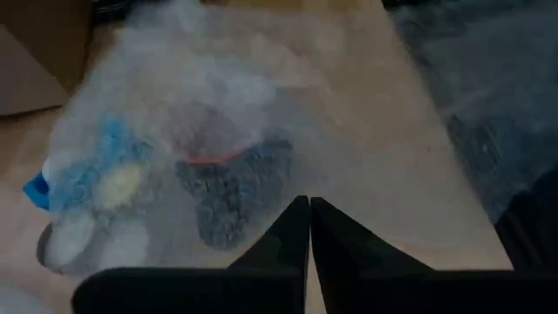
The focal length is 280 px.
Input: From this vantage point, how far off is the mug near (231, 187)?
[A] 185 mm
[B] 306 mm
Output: [B]
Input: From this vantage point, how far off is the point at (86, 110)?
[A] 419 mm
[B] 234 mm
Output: [A]
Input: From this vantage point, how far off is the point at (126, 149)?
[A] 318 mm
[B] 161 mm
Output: [A]
